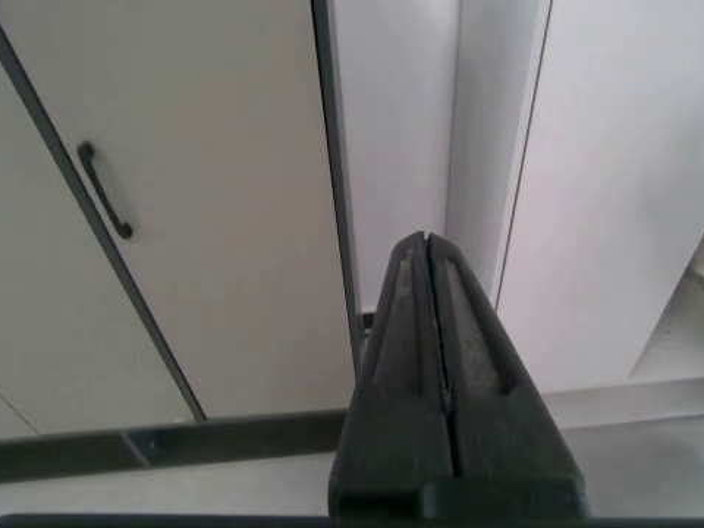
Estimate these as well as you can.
The distance of the surface at (157, 324) from the surface at (134, 417) is about 20.9 centimetres.
The distance of the surface at (132, 160) from the surface at (43, 279) is about 19.1 centimetres.
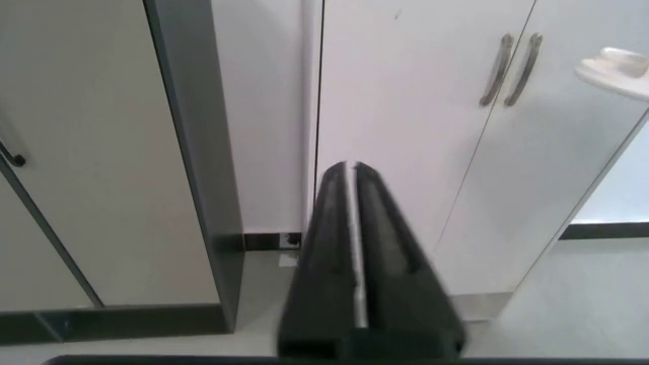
The distance of the surface at (552, 311) from the surface at (251, 16) is about 97.4 centimetres.
The distance of the surface at (46, 267) from the surface at (544, 16) is about 84.6 centimetres.
